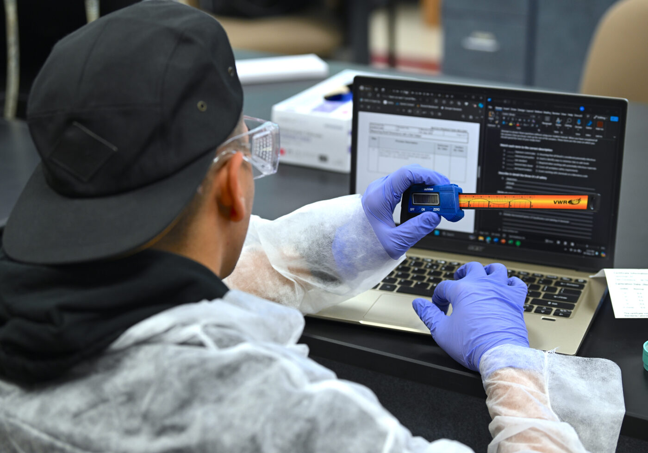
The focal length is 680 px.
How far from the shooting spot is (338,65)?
208 centimetres

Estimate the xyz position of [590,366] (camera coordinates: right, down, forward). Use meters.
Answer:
(0.32, 0.17, 0.81)

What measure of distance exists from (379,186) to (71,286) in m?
0.48

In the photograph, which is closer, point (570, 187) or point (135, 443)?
point (135, 443)

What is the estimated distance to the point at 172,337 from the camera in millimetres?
563

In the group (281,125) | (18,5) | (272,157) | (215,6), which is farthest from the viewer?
(215,6)

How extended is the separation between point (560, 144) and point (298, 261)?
429mm

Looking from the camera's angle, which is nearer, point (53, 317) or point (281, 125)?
point (53, 317)

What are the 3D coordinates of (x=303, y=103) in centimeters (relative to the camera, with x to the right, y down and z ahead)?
(-5, -27, 149)

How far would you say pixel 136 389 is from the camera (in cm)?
55

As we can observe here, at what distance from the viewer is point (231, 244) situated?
2.36 ft

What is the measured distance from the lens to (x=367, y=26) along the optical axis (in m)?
3.23

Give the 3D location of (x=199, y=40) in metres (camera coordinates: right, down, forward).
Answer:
(-0.12, -0.18, 0.64)

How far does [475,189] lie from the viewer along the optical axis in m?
1.07

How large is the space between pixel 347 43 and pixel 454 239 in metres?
2.31

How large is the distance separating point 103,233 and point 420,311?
0.47m

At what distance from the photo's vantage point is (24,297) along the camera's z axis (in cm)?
58

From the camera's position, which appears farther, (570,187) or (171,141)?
(570,187)

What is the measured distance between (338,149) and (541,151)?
1.61 feet

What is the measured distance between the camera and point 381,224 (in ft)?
3.09

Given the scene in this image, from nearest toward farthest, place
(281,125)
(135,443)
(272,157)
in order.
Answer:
(135,443) < (272,157) < (281,125)

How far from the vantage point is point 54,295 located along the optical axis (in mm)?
571

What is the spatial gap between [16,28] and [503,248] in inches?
64.7
